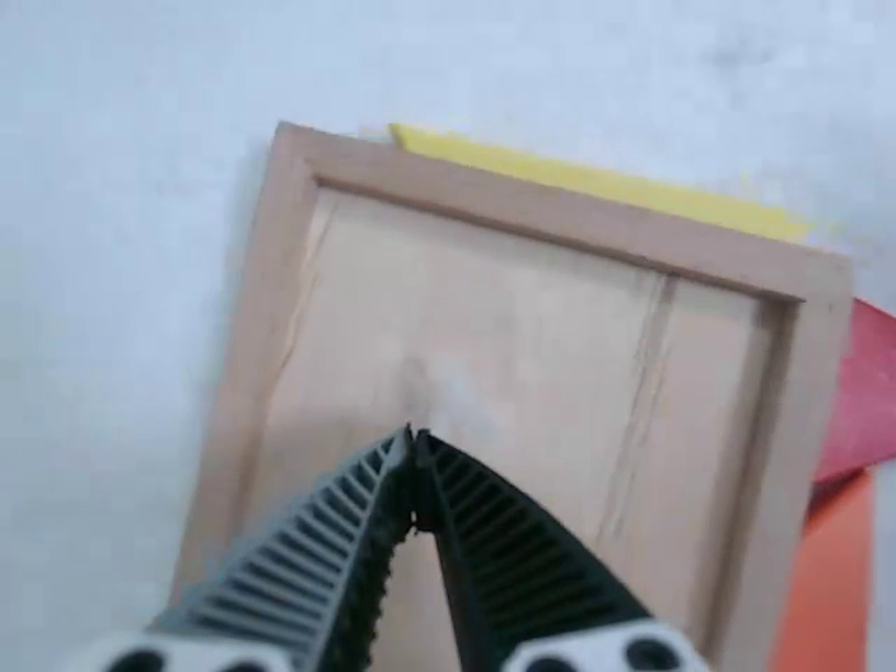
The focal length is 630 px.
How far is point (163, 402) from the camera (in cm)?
15.6
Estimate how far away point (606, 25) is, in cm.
16.4
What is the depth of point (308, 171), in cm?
15.9
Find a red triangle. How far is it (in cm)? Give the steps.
Location: (861, 392)
Edges: (854, 471), (888, 314)
Size in pixels = √((888 − 854)² + (471 − 314)²) = 161 px
True size ≈ 3.8 cm
Distance from the camera = focal length × true size ÷ size in pixels = 630 × 3.8 ÷ 161 = 14.9 cm
